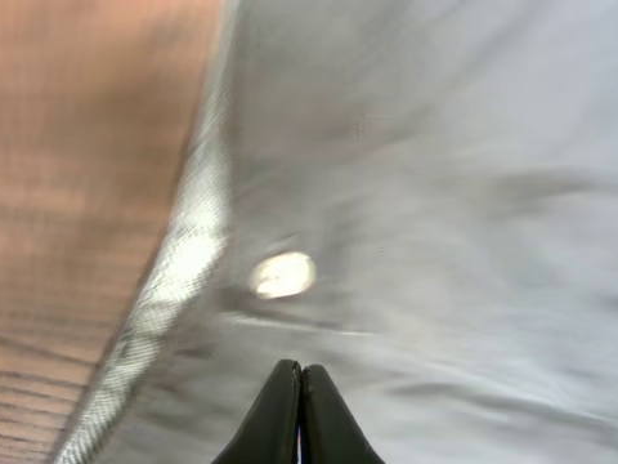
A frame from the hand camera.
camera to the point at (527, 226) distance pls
18.6 cm
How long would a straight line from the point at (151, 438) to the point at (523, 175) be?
18.7 cm
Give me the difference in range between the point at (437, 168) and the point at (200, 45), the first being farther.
2.8 cm
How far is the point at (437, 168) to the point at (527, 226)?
5.2 cm
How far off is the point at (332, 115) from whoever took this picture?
15.9 cm
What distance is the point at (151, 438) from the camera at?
15.9 cm
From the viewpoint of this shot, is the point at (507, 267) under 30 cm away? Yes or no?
Yes
